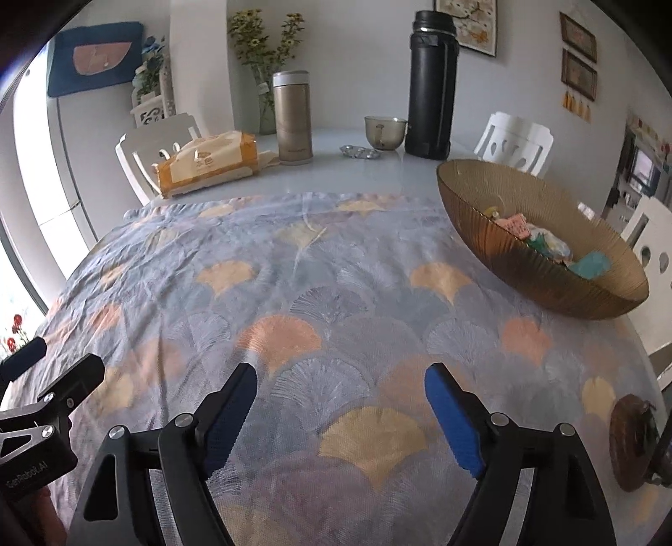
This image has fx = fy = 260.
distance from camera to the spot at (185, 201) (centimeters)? 35.1 cm
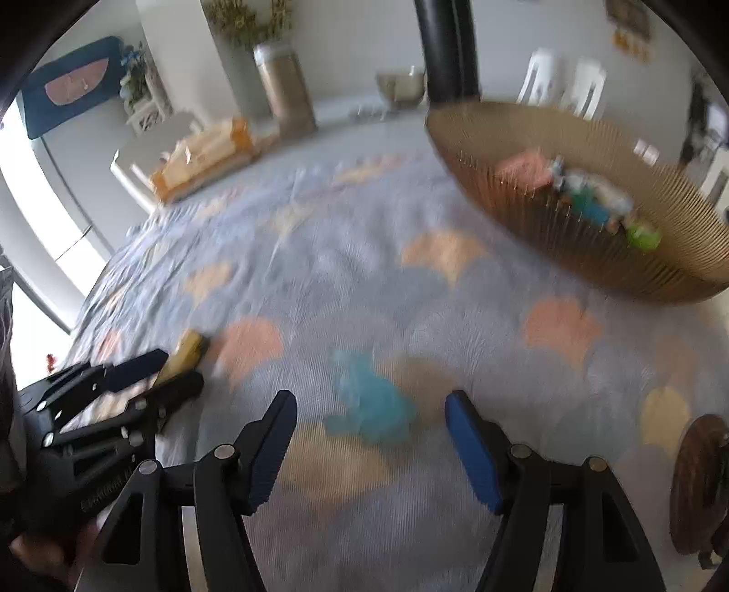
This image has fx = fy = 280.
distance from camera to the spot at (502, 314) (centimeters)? 14.1 cm
